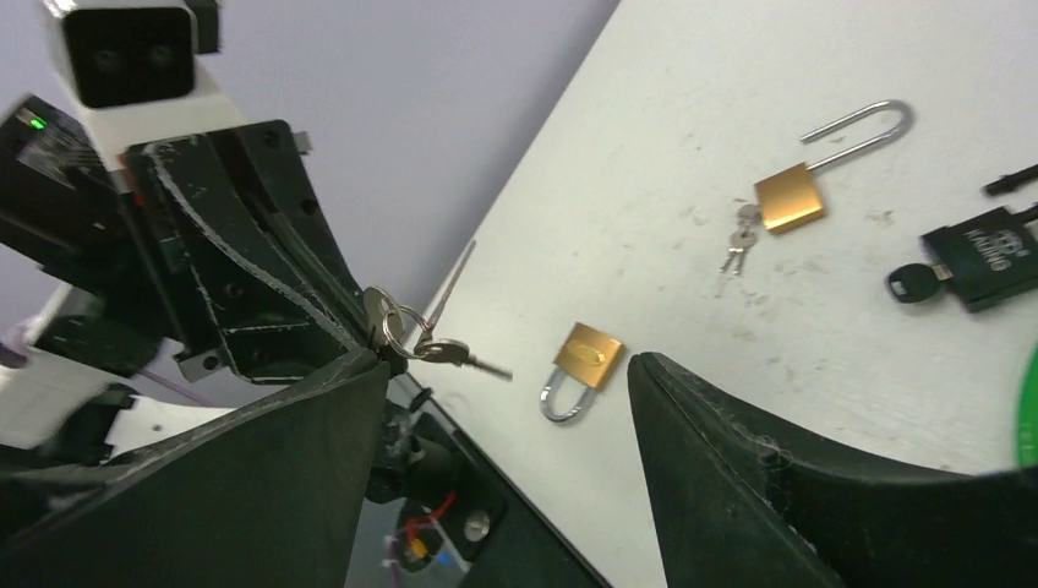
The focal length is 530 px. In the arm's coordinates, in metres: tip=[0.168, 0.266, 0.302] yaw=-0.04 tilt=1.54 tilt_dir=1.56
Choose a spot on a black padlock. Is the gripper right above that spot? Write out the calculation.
Black padlock: pixel (989, 260)
Where the gripper would land: (834, 541)
Gap right in the picture ≈ 0.143 m
Gap up in the picture ≈ 0.134 m
Picture right, in the arm's axes = (cos(yaw), sin(yaw)) = (cos(-0.04), sin(-0.04)) = (0.999, -0.040)
Picture up, in the arm's axes = (-sin(yaw), cos(yaw)) = (0.040, 0.999)
Move = gap right * picture right + gap up * picture up = 0.143 * (0.999, -0.040) + 0.134 * (0.040, 0.999) = (0.148, 0.128) m
New position = tip + move = (0.168, 0.266) + (0.148, 0.128) = (0.316, 0.394) m
Length of the move = sqrt(0.148^2 + 0.128^2) = 0.196 m
Lined up (within 0.02 m)? 0.196 >= 0.02, so no
